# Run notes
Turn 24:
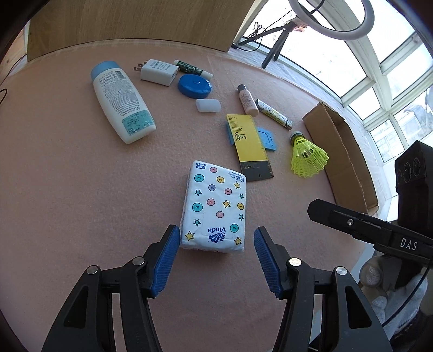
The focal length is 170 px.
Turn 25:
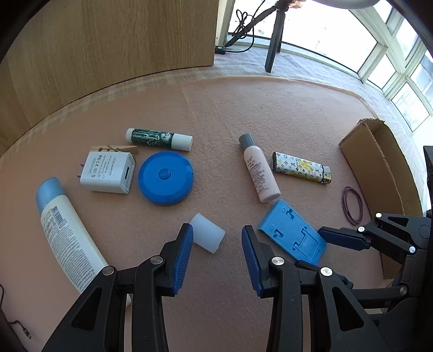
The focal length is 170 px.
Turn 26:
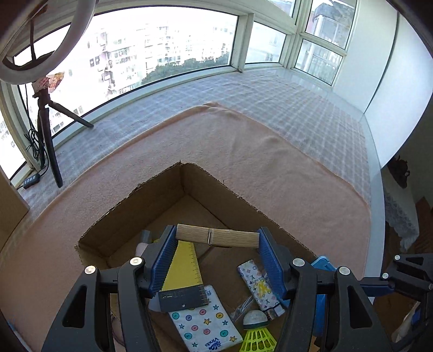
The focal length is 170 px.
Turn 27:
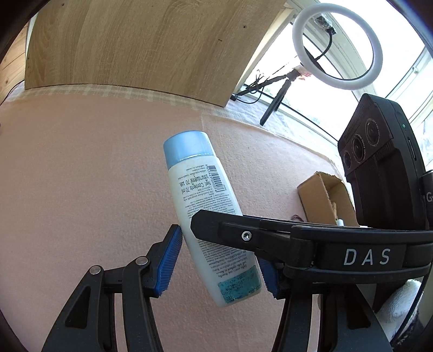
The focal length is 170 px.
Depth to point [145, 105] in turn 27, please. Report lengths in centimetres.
Around 26.0 cm.
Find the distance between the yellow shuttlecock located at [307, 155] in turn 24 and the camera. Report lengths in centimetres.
Roughly 21.4 cm from the viewpoint.
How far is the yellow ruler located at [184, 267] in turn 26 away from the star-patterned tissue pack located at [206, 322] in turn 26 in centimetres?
They're about 6.6 cm apart.
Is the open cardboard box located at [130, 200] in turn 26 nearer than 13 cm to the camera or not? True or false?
False
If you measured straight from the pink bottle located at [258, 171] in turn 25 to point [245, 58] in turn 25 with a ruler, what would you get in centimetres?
Just about 30.0 cm.
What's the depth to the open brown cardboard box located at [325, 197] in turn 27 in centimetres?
That's 27.2 cm.
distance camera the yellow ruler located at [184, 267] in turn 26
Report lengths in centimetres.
About 16.3 cm.
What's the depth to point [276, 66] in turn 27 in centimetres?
39.4 cm.
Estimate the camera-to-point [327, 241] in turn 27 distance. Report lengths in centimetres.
Maybe 4.6 cm.
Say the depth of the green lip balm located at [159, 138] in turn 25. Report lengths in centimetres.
Roughly 15.1 cm.
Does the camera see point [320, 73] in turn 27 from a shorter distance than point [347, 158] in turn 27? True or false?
False
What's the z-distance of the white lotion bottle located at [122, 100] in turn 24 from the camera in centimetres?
13.6 cm, roughly.
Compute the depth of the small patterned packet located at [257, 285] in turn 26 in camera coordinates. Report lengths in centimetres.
Approximately 16.2 cm.
